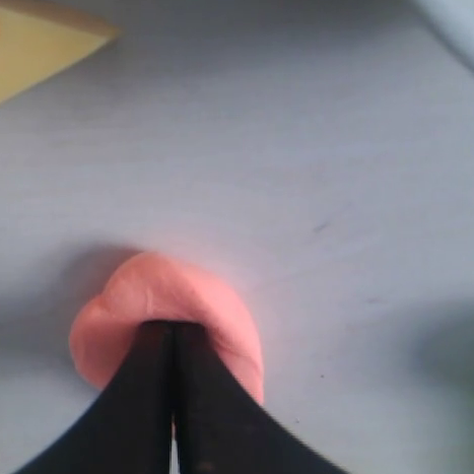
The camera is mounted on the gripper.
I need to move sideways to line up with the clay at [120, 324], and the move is 1.3 cm left.
